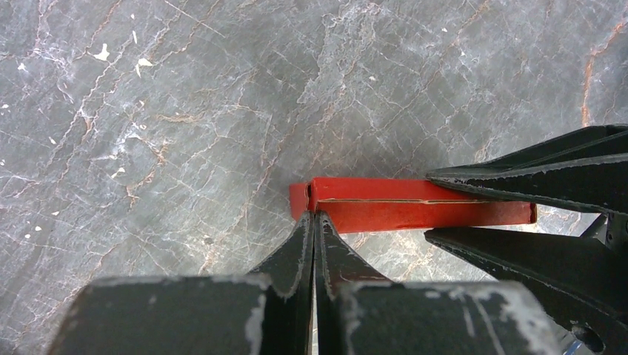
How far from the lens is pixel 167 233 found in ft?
0.704

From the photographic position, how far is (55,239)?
20.1cm

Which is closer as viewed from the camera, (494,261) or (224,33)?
(494,261)

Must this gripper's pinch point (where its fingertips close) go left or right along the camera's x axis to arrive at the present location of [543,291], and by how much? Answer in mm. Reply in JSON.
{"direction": "right", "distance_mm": 85}

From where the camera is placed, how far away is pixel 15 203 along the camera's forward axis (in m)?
0.197

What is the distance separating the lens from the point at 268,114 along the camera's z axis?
0.226m

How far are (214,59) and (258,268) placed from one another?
178 mm

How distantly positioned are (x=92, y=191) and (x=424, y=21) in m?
0.267

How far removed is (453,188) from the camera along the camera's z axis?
0.527 feet

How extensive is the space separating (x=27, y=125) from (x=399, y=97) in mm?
249

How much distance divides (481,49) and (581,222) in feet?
0.582

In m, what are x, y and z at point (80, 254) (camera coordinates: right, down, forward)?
(-0.154, 0.049, 0.204)

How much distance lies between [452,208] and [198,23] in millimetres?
199

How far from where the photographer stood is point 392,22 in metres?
0.242

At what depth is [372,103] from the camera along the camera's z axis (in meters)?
0.241

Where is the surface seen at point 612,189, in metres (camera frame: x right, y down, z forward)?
(0.089, 0.003, 0.096)

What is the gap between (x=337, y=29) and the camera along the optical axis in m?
0.234

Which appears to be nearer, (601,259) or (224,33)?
(601,259)

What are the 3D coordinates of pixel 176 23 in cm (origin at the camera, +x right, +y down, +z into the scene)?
(-9.5, -10.4, 21.2)

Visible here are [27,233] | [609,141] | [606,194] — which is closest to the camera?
[606,194]

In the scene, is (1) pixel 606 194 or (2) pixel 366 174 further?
(2) pixel 366 174

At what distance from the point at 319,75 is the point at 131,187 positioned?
150 mm

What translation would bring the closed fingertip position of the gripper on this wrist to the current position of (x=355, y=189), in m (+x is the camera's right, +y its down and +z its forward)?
(0.019, -0.013, 0.003)

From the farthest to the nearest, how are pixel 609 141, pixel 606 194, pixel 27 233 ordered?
pixel 27 233 → pixel 609 141 → pixel 606 194

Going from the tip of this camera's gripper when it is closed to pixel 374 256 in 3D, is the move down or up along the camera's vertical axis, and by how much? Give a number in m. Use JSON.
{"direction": "down", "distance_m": 0.041}

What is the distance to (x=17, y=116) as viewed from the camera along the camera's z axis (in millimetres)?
196

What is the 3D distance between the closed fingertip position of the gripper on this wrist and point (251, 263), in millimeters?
99
